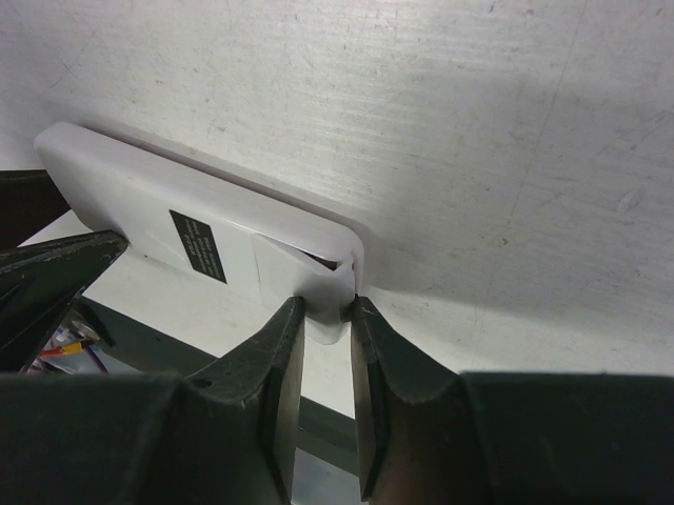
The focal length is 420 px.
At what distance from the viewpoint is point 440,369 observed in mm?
80

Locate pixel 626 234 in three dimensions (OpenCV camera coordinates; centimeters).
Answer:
(6.9, -0.4, 9.8)

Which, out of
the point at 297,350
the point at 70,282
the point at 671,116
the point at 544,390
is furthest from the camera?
the point at 70,282

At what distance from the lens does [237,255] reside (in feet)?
0.479

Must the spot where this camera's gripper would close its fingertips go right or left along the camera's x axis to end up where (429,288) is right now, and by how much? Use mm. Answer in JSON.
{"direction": "right", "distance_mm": 36}

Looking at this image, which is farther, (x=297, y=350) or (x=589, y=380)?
(x=297, y=350)

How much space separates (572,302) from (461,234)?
0.038 metres

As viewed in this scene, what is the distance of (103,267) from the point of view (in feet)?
0.577

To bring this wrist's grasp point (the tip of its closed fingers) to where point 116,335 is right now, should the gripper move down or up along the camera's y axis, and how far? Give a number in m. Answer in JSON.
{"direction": "down", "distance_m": 0.061}

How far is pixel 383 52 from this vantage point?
92 mm

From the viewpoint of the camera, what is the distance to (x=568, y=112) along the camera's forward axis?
84mm

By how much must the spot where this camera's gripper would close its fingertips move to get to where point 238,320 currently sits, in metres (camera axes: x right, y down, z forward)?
(-0.052, 0.021, 0.087)

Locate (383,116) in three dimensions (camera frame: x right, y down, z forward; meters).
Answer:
(0.012, -0.034, 0.103)

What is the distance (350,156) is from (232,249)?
5.5cm

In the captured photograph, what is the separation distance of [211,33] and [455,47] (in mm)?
63

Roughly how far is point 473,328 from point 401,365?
0.076 metres

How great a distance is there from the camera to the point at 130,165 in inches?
5.66

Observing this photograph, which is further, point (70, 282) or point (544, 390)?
point (70, 282)

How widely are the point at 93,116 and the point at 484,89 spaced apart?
142 millimetres

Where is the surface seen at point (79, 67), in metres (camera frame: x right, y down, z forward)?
(-0.087, -0.062, 0.139)

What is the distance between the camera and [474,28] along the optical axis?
0.081 metres

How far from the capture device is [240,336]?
0.253 metres

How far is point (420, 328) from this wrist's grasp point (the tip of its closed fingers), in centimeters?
4.1

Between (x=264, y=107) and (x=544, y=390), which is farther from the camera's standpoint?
(x=264, y=107)

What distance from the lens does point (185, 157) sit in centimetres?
15.0

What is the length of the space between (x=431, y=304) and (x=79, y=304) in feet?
1.106

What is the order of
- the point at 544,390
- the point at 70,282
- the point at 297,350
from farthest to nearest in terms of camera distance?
the point at 70,282, the point at 297,350, the point at 544,390
